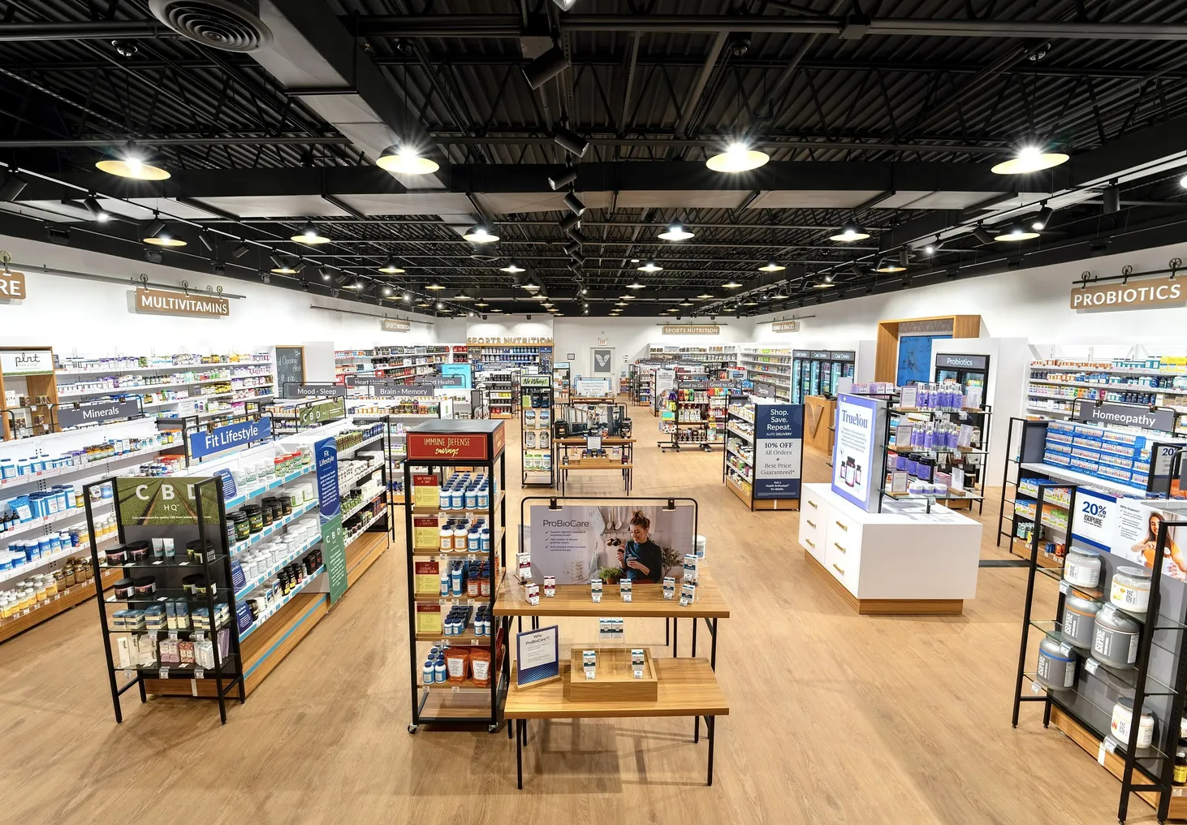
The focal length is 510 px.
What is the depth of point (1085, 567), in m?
3.396
